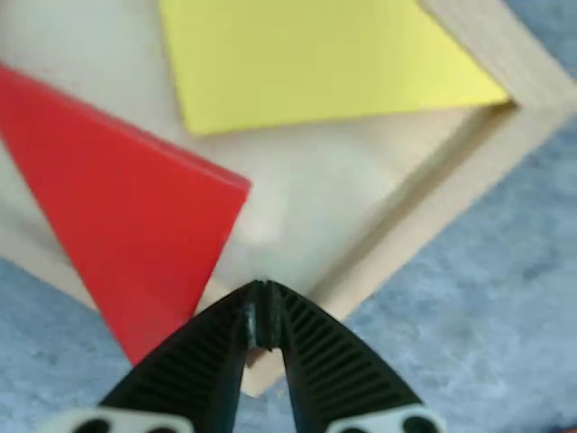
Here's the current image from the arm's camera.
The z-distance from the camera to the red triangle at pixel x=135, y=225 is 11 centimeters.
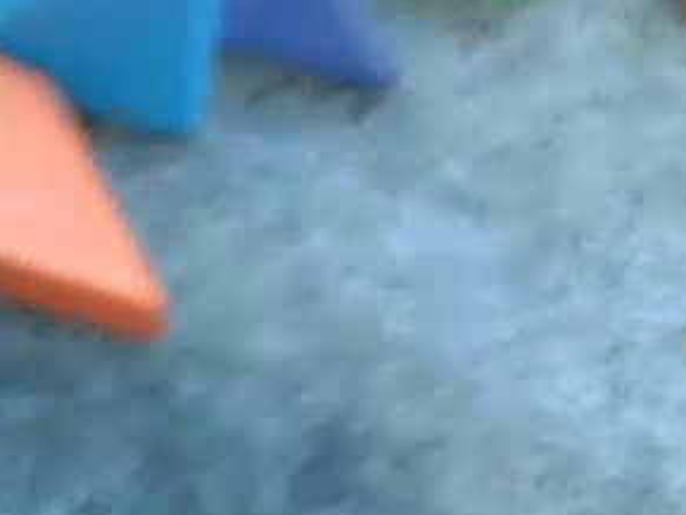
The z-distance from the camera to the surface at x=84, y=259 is 12 centimeters.
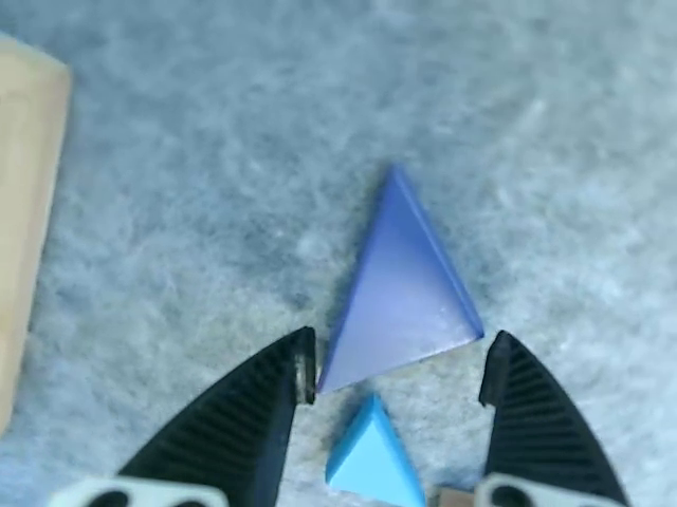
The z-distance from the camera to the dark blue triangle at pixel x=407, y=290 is 11 centimeters.
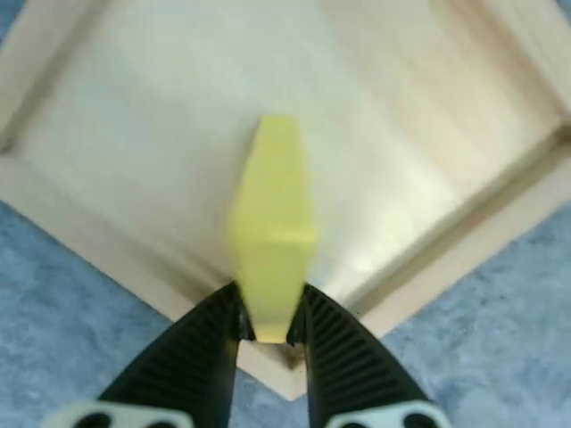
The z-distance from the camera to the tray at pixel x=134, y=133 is 10 centimeters.
